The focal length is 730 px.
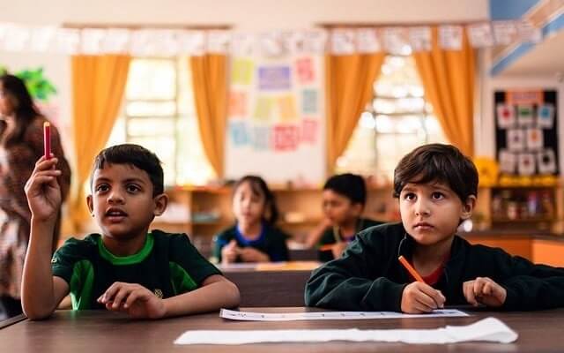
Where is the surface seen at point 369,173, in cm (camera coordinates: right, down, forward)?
(96, -3, 800)

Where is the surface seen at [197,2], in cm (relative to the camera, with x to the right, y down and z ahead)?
(-93, -193, 810)

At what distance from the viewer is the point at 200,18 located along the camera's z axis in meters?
8.06

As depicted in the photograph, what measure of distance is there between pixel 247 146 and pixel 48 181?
6.60 meters

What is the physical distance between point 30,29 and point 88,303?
6115 millimetres

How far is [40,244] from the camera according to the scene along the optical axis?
1.38 meters

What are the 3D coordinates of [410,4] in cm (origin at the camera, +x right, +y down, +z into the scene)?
(142, -190, 810)

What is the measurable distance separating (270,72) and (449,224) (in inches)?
259

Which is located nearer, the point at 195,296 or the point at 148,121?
the point at 195,296

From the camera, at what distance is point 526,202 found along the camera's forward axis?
7.78m

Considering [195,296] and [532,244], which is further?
[532,244]

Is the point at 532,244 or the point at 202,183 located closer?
the point at 532,244

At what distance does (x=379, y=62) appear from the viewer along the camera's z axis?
790 centimetres

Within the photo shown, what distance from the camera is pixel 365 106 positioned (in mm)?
7879

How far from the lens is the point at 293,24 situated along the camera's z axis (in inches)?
317

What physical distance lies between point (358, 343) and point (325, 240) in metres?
2.52

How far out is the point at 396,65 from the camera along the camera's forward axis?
8.11m

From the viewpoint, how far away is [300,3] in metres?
8.11

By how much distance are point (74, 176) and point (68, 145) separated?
343 mm

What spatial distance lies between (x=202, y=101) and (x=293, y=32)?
51.1 inches

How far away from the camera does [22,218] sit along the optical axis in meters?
2.62

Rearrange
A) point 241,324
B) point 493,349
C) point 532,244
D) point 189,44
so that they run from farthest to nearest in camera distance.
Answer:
point 189,44
point 532,244
point 241,324
point 493,349

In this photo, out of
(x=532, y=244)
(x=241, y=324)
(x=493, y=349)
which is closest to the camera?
(x=493, y=349)
